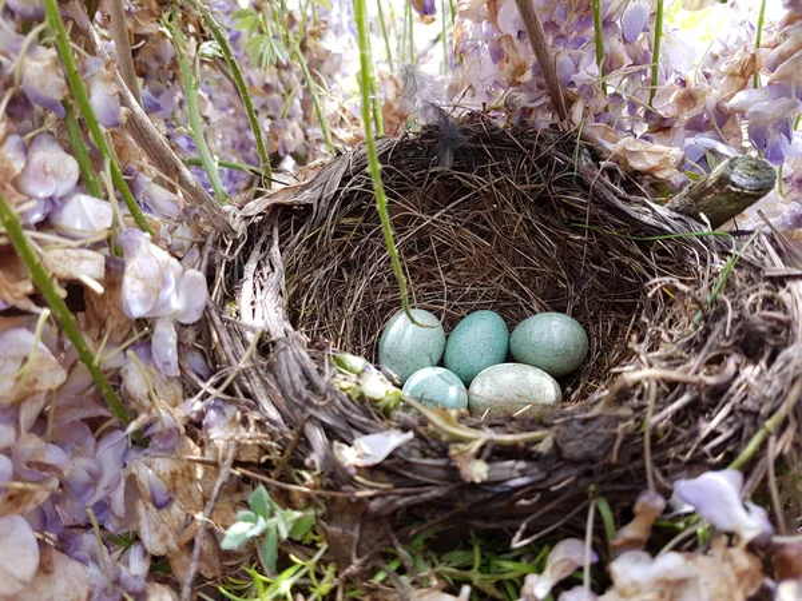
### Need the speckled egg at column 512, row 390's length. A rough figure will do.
Roughly 3cm.

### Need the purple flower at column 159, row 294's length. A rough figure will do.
Roughly 4cm.

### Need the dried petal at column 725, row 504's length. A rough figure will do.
Roughly 2cm.

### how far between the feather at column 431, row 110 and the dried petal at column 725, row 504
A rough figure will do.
My estimate is 17cm.

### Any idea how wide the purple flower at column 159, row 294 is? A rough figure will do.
It measures about 2cm.

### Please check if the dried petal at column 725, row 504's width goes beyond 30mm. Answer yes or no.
No

